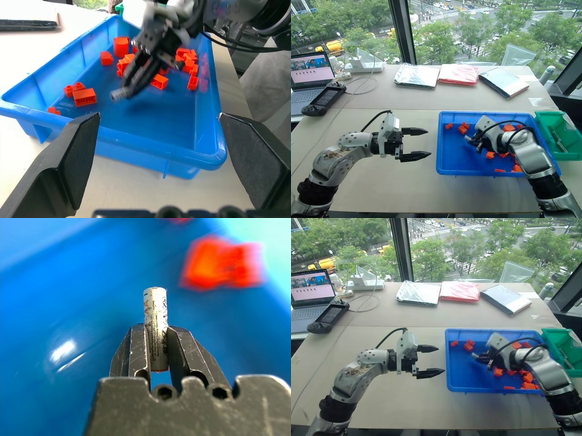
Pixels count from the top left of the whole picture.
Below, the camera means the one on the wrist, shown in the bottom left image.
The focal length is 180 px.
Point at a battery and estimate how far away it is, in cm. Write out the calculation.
Position in the image: (155, 315)
Edge pixels: (154, 287), (158, 371)
Size in pixels = √((158 − 154)² + (371 − 287)²) = 84 px
Physical size ≈ 4.7 cm
Depth = focal length × physical size ÷ size in pixels = 180 × 4.7 ÷ 84 = 10.1 cm
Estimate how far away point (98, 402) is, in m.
0.050
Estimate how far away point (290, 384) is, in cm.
11.9
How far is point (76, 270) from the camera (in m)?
0.140
